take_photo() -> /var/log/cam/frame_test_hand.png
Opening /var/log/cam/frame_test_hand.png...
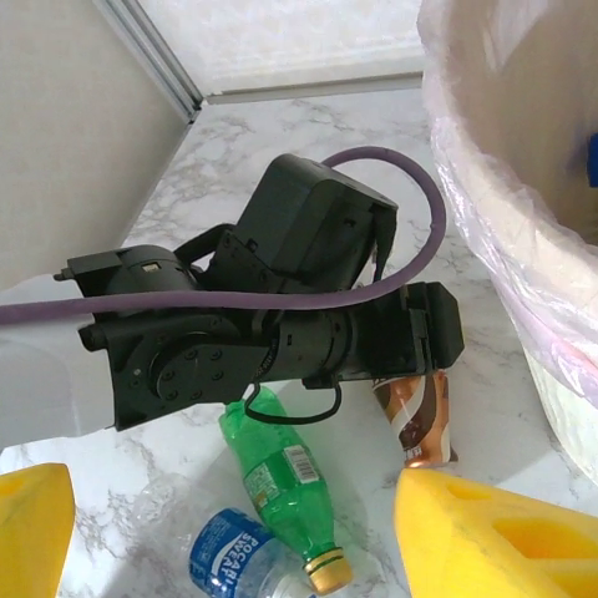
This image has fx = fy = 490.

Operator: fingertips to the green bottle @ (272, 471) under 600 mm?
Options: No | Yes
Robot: Yes
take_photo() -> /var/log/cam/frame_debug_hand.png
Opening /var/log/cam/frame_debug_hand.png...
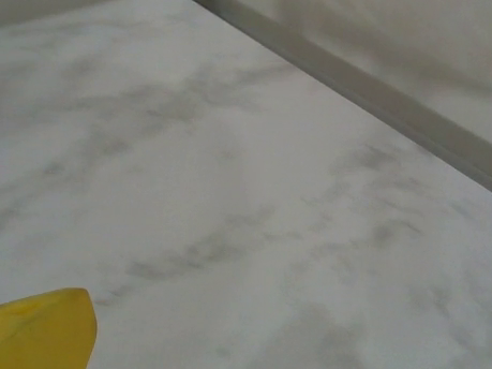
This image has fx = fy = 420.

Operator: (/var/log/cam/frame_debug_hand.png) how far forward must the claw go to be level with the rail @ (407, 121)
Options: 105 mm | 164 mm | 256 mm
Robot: 256 mm
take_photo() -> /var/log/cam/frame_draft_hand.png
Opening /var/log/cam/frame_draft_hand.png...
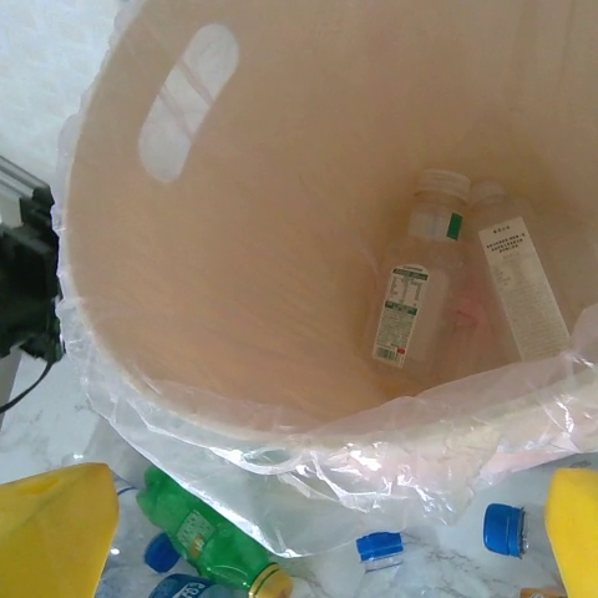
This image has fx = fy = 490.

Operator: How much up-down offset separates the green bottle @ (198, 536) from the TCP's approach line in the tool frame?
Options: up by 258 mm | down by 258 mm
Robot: down by 258 mm
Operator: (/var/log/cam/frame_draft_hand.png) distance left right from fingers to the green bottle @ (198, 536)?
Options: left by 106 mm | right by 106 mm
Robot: left by 106 mm
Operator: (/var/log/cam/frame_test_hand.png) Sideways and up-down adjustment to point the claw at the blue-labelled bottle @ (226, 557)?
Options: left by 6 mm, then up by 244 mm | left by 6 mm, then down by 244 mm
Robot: left by 6 mm, then down by 244 mm
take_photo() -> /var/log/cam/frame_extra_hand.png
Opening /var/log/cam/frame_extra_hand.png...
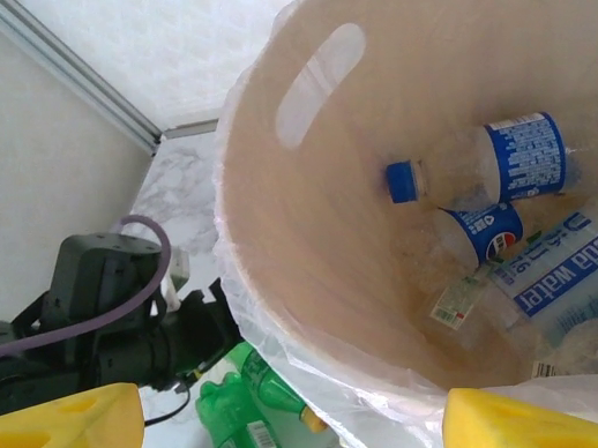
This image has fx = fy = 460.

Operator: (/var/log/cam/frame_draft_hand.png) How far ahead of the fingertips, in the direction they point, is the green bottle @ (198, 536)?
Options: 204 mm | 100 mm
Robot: 204 mm
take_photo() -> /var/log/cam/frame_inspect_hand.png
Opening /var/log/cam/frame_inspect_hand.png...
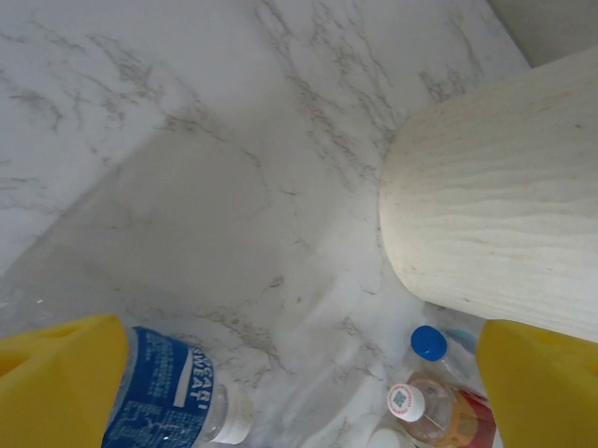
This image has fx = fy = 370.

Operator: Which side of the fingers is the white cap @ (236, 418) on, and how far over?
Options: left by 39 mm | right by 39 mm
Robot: left by 39 mm
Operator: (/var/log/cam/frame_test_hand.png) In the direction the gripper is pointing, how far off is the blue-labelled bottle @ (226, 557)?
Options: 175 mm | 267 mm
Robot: 175 mm
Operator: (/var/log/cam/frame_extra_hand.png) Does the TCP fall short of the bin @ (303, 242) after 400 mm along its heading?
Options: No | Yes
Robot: No
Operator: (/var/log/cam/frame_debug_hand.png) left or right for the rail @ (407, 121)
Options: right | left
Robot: right
